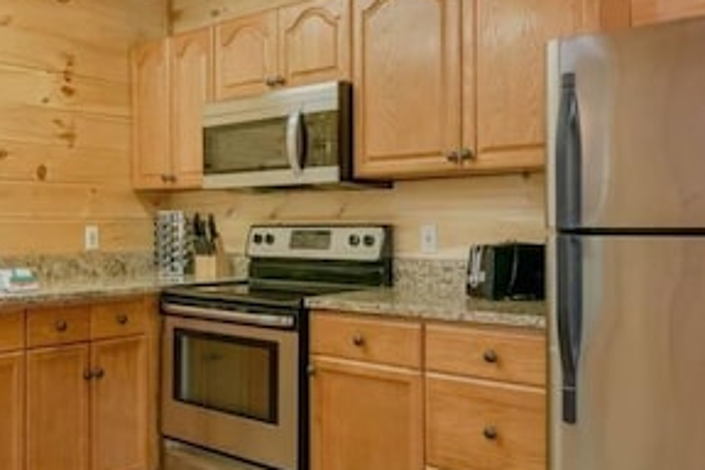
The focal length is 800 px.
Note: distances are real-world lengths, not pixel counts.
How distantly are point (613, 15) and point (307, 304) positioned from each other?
55.0 inches

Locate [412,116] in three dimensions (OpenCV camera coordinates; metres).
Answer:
(0.20, -0.44, 3.08)

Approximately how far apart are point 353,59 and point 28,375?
1.76 m

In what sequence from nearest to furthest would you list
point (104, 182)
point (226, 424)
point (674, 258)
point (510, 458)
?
1. point (674, 258)
2. point (510, 458)
3. point (226, 424)
4. point (104, 182)

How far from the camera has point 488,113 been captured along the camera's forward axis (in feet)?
9.54

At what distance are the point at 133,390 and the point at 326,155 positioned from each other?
1.26 m

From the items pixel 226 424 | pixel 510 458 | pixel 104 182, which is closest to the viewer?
pixel 510 458

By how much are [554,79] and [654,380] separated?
793mm

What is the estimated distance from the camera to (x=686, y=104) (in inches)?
82.1

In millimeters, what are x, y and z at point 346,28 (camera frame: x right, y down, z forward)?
(-39, -825, 3237)

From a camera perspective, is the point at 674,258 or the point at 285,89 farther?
the point at 285,89

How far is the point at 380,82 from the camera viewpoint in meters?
3.14

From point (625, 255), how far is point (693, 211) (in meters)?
0.18

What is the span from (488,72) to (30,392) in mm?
2012

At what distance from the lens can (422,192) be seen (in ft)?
11.2

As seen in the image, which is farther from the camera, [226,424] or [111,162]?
[111,162]

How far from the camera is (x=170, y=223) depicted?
4.04 m

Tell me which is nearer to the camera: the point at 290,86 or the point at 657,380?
the point at 657,380

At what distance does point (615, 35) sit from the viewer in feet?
7.13

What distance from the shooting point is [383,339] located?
279 centimetres

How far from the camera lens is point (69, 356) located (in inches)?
118

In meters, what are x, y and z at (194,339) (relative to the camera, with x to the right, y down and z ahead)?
(-0.66, 0.43, 3.25)

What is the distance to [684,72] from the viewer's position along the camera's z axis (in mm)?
2086
